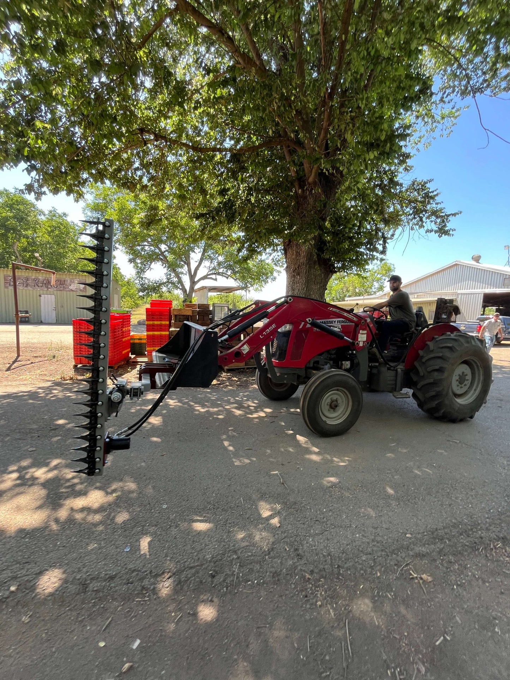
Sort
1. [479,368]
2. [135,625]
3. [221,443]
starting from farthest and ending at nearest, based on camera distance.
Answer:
[479,368] → [221,443] → [135,625]

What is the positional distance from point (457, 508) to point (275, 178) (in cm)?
755

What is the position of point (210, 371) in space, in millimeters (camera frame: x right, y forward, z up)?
(-479, 3695, -335)

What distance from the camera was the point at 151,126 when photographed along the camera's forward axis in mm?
7539

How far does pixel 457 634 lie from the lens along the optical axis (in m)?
1.80

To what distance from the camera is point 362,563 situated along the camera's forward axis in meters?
2.26

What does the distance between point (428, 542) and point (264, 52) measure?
8.28m

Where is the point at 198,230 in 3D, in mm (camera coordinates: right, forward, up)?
(-1662, 10094, 3221)

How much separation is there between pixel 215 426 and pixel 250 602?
2.81 metres

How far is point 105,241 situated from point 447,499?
3554 millimetres

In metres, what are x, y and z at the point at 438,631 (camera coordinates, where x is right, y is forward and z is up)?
(0.97, 1.81, -1.54)

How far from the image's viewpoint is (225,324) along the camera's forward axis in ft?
16.1

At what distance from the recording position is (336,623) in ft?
6.01

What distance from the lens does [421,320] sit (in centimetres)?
567

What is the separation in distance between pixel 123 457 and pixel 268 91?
232 inches

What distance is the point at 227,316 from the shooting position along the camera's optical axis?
4.58 m

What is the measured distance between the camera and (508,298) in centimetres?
2745

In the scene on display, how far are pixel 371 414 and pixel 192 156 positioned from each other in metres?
7.34

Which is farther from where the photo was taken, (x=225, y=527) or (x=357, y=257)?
(x=357, y=257)

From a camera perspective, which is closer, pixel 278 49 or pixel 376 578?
pixel 376 578

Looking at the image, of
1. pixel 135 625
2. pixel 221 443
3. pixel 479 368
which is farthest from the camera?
pixel 479 368

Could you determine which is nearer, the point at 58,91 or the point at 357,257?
the point at 58,91

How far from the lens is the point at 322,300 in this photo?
28.0 ft
